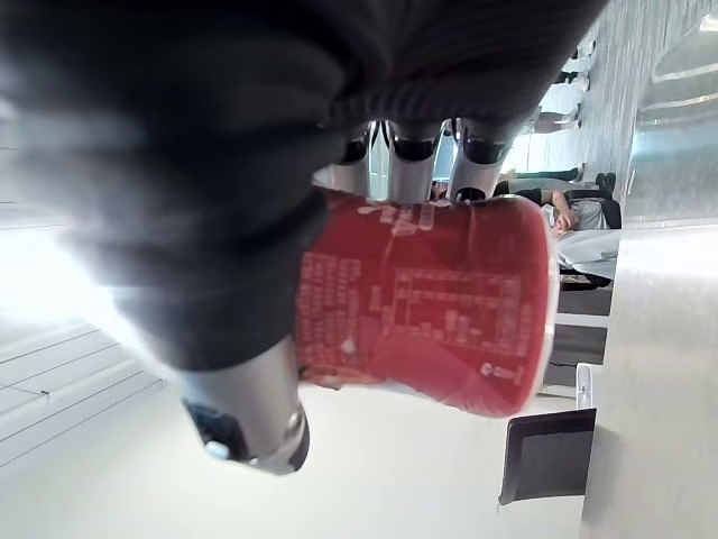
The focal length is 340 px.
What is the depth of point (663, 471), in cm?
28.7
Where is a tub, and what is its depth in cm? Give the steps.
Position in the image: (438, 304)
Edges: (417, 391), (437, 204)
Span in the image = √((437 - 417)² + (391 - 204)²) = 188 px
Real span ≈ 5.2 cm
Depth = focal length × real span / span in the image = 340 × 5.2 / 188 = 9.4 cm
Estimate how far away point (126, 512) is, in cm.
121.6
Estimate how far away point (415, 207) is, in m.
0.097
